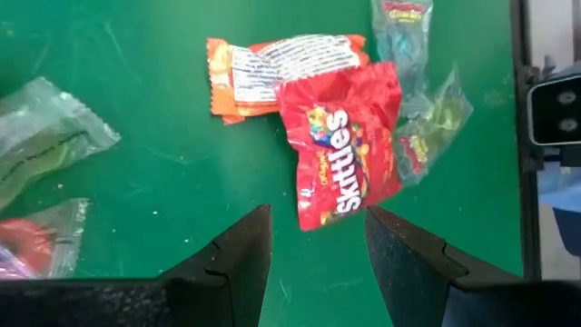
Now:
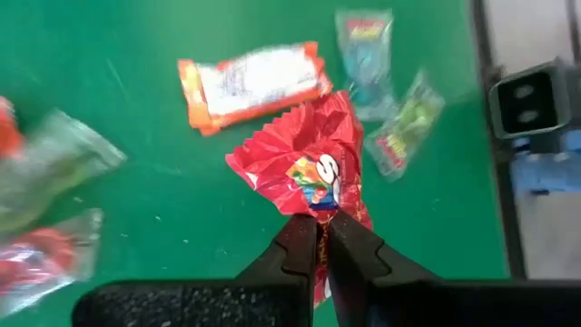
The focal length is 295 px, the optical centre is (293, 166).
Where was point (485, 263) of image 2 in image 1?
hidden
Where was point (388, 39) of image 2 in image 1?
[427, 28]
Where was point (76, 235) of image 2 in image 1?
[55, 230]
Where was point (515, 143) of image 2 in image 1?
[544, 152]
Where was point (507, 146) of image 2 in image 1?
[535, 154]
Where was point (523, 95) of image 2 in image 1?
[565, 102]
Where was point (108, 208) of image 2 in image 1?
[97, 198]
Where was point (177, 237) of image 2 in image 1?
[177, 236]
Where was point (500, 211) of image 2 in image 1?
[521, 223]
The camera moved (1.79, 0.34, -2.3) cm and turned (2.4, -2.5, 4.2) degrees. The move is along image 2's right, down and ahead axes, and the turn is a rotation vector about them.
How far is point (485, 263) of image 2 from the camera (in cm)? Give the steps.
Same point in image 1: hidden, so can't triangulate
Estimated depth: about 22.2 cm
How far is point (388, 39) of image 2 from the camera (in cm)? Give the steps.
Same point in image 1: (427, 28)
Lens distortion: small
Without the rotation = (427, 28) rotated by (-2.4, 2.5, -4.2) degrees = (430, 30)
Shift in x = 430 - 388 = 42 px
Pixels from centre = 430 - 293 = 137 px
Depth = (focal length * move right - pixels from centre * move ahead) / shift = (295 * 1.79 - 137 * (-2.3)) / 42 = (528.05 - (-315.1)) / 42 = 843.15 / 42 = 20.1 cm
